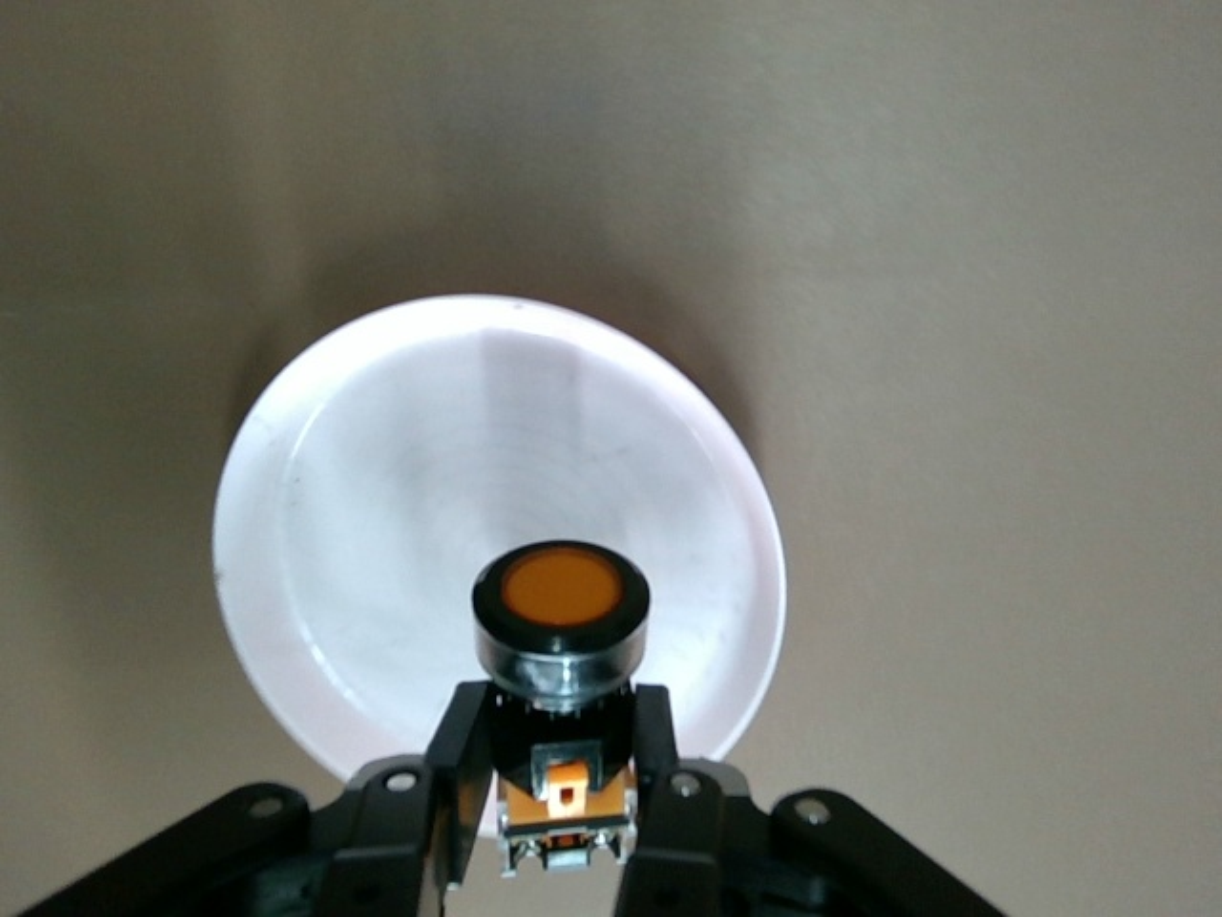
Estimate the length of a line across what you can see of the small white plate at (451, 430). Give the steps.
Actual span ≈ 18.0 cm
Opposite edges: (215, 547), (774, 516)
Span in pixels = √((774 - 215)² + (547 - 516)²) = 560 px
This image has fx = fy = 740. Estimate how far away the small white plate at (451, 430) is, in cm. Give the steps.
Depth = focal length × actual span / span in pixels = 740 × 18.0 / 560 = 23.8 cm
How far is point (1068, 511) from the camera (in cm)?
22.9
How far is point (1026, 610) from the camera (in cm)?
23.9
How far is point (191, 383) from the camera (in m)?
0.246
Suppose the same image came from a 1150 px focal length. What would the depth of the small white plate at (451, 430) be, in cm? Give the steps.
Depth = focal length × actual span / span in pixels = 1150 × 18.0 / 560 = 37.0 cm
